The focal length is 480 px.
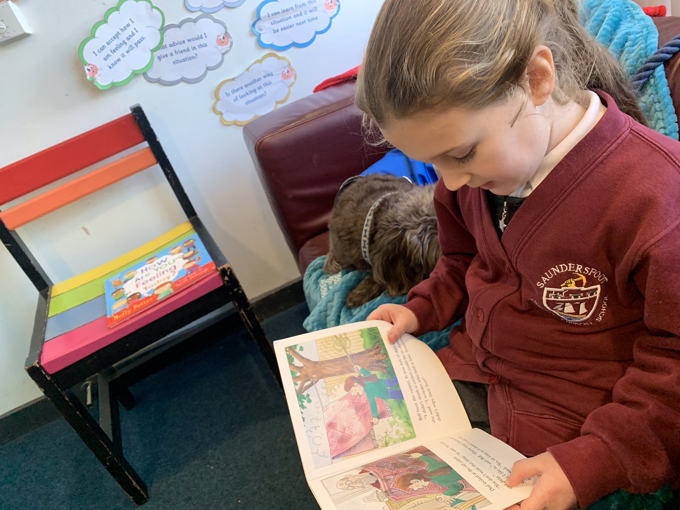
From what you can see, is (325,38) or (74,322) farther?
(325,38)

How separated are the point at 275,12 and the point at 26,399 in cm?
153

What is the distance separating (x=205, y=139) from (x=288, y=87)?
1.05 feet

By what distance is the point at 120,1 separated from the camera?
1281 mm

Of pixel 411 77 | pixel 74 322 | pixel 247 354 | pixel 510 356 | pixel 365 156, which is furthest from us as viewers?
pixel 247 354

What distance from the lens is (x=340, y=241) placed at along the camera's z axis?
127 centimetres

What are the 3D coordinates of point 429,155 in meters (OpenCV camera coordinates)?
(0.11, -0.12, 0.57)

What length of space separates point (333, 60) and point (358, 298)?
857 millimetres

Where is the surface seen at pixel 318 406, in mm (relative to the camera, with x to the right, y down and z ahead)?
(-32, 233, 743)

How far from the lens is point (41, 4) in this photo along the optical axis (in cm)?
123

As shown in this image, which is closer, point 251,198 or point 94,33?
point 94,33

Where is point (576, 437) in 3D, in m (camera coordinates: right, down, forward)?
(0.31, 0.24, 0.63)

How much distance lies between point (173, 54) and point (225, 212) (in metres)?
0.52

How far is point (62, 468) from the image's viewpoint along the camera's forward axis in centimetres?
149

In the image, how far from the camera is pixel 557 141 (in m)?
0.60

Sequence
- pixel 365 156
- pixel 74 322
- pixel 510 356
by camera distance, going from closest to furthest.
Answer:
pixel 510 356 → pixel 74 322 → pixel 365 156

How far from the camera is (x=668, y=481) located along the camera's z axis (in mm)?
562

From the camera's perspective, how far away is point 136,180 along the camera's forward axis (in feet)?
4.91

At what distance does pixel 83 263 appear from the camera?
1.53m

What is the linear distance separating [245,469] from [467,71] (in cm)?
120

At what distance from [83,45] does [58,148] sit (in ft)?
0.91

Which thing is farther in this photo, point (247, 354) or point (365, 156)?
point (247, 354)

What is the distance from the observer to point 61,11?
1250 millimetres
